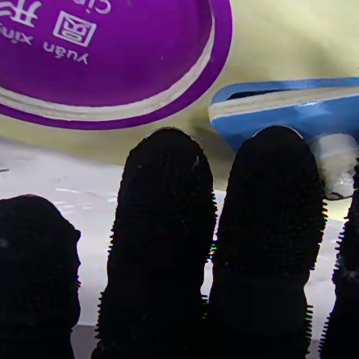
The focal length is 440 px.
the spot at 43,192 depth (from camera) ... 130 mm.
the spot at 355,240 to the puzzle board located at 354,6 straight line ... 53 mm.
direct distance the purple circle located at 32,15–the spot at 207,59 ... 25 mm.
Euclidean distance the spot at 135,80 to the spot at 158,86 ... 4 mm.
viewer distance to the puzzle board located at 354,6 ... 59 mm.
